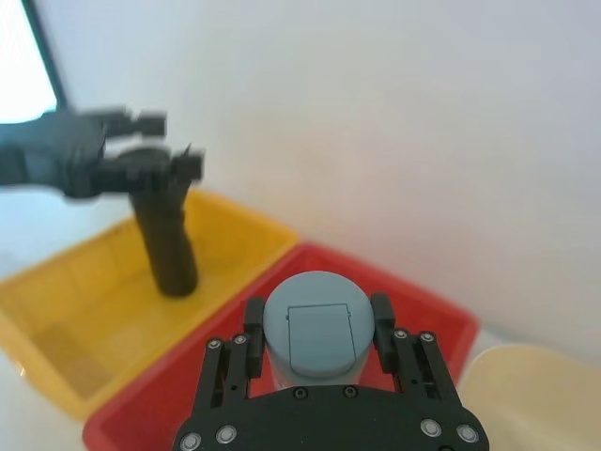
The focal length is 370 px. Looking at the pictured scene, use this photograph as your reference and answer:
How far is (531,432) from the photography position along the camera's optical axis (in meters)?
0.292

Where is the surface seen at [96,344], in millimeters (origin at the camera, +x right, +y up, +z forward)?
(-196, -115, 352)

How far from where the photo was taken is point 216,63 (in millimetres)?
446

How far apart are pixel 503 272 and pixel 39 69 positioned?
0.838 m

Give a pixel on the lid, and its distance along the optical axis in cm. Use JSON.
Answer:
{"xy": [317, 324], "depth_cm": 14.7}

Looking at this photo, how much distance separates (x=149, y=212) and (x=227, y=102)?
201mm

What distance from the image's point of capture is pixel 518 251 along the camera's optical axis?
1.092 ft

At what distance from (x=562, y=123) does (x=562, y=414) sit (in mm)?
221

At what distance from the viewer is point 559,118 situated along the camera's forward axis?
272 mm

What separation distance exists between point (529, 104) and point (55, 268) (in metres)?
0.438

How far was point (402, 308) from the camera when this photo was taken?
0.331 m

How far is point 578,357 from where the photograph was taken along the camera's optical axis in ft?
1.131

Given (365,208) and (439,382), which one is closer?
(439,382)

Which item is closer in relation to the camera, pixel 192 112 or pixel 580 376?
pixel 580 376

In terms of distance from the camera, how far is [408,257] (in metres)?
0.408

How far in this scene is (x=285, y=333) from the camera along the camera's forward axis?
14.6 centimetres

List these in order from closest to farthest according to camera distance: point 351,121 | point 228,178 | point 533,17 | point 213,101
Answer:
point 533,17
point 351,121
point 213,101
point 228,178

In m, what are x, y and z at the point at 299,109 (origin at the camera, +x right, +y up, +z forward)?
(-0.002, 0.126, 0.405)
